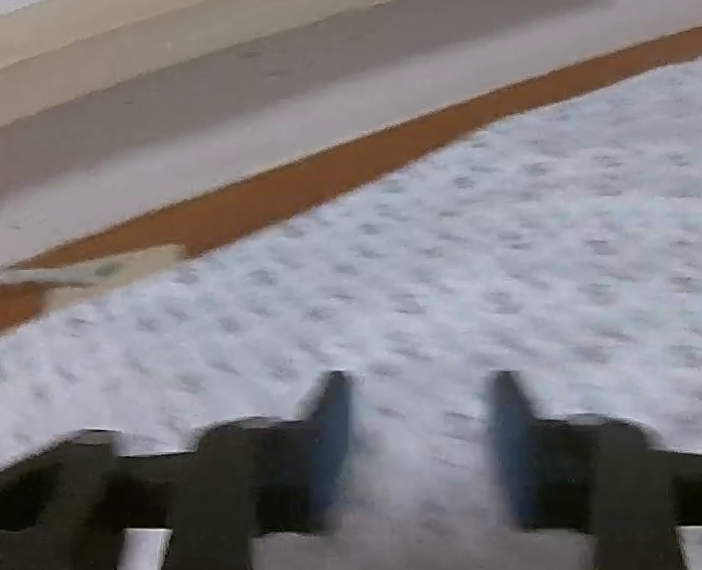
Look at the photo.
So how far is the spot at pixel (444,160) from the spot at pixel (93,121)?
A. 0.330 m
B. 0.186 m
B. 0.186 m
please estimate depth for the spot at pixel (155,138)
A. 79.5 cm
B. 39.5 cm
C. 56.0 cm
B. 39.5 cm
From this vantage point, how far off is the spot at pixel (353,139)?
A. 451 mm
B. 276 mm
A. 451 mm
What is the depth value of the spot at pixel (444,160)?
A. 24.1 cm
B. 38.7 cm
B. 38.7 cm
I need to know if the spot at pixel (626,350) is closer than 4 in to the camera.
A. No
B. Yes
A. No
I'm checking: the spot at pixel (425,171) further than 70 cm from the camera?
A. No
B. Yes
A. No
